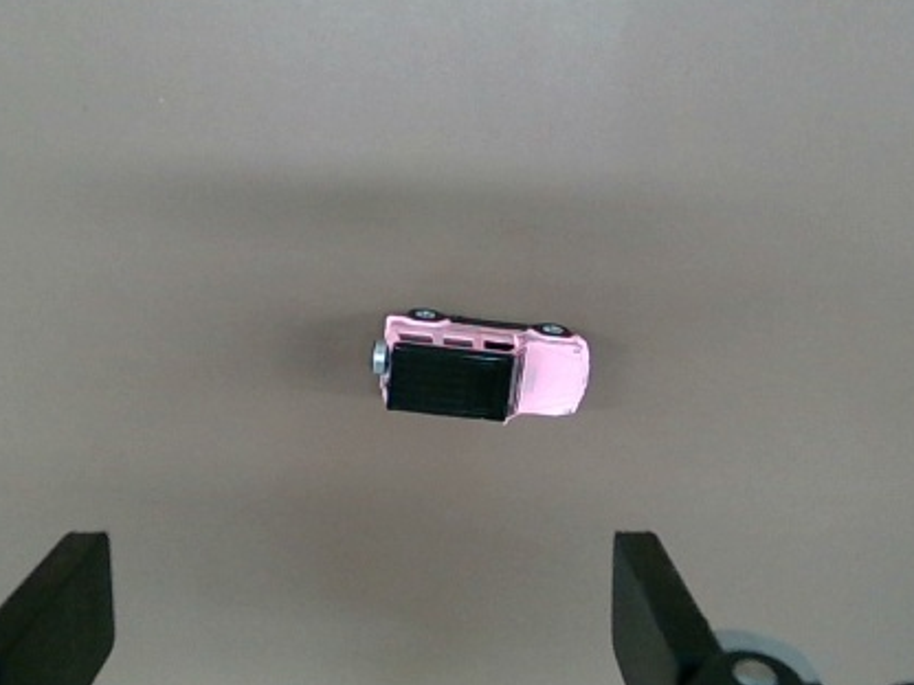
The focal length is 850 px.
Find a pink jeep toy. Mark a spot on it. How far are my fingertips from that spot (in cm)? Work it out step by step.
Where the fingertips would meet: at (364, 548), depth ≈ 16.4 cm
Pink jeep toy: at (442, 365), depth ≈ 48.6 cm
Ahead = object depth - fingertip depth = 48.6 - 16.4 = 32.2 cm
Right of the fingertips ≈ 2.5 cm
Down from the fingertips ≈ 1.7 cm
Straight-line distance = √(ahead² + right² + down²) = √(32.2² + 2.5² + 1.7²) = 32.3 cm
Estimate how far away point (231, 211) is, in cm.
52.0
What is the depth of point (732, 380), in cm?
53.6
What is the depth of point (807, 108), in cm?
49.8
